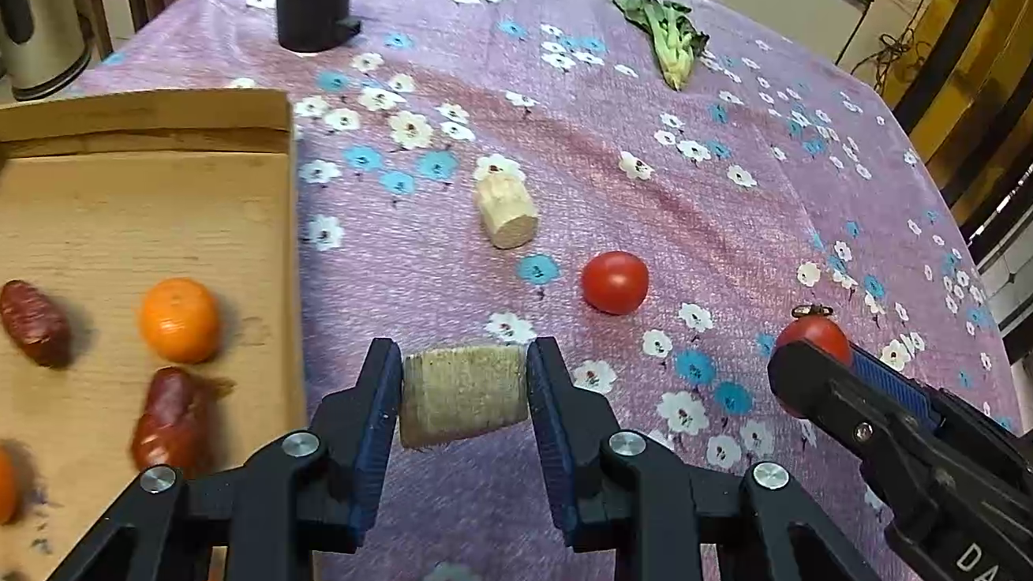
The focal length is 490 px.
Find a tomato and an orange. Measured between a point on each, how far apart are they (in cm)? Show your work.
Tomato: at (615, 276), depth ≈ 21.3 cm
Orange: at (177, 312), depth ≈ 15.5 cm
Gap across the image ≈ 17.4 cm
Depth gap = 21.3 - 15.5 = 5.8 cm
Total distance = √(gap across the image² + depth gap²) = √(17.4² + 5.8²) = 18.3 cm
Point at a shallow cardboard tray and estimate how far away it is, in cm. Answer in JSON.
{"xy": [98, 198], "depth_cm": 20.2}
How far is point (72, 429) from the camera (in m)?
0.132
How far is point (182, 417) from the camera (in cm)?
13.3
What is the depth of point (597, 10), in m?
0.465
